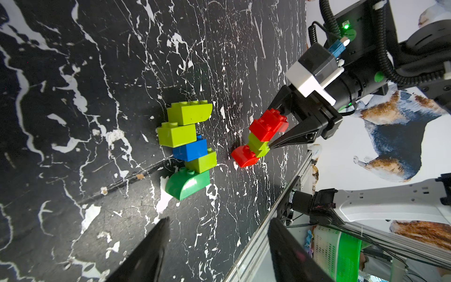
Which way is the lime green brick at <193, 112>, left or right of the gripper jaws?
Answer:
left
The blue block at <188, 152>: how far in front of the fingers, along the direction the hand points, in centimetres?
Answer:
approx. 8.9 cm
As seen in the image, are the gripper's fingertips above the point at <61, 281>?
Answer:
yes
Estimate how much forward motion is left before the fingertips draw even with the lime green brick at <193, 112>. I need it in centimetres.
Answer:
approx. 10.8 cm
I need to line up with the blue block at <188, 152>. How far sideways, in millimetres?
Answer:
35 mm to the left
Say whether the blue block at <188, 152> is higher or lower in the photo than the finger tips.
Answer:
higher
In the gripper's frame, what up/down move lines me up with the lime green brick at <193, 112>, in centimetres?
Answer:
3.2 cm up
